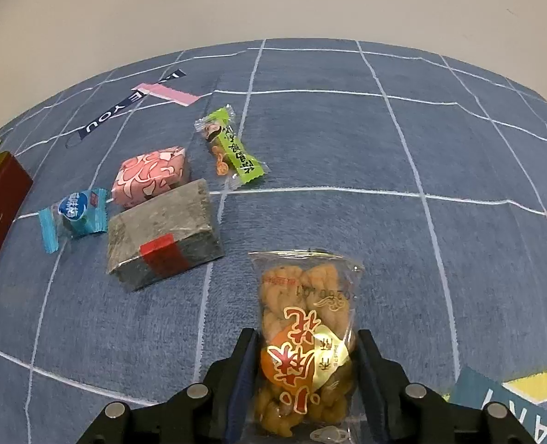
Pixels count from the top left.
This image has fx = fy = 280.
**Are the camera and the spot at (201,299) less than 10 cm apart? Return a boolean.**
False

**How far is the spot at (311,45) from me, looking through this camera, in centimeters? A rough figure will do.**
32

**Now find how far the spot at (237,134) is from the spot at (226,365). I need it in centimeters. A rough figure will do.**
17

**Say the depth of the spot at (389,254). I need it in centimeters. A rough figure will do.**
14

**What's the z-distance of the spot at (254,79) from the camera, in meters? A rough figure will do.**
0.26

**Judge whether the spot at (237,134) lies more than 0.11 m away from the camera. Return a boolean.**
True

